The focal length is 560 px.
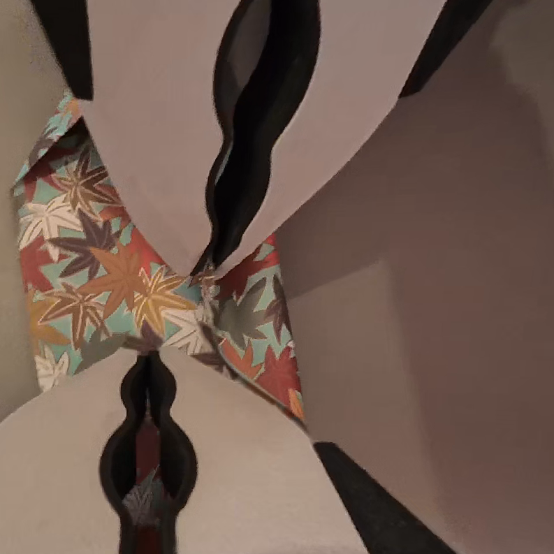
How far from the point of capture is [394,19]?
109 millimetres

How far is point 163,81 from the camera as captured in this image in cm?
10.1

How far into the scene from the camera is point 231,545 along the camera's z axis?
0.234ft

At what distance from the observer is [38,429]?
0.088 m

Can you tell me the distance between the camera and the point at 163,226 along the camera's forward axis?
4.83 inches

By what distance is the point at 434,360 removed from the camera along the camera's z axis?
0.158 metres

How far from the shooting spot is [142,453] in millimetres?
133
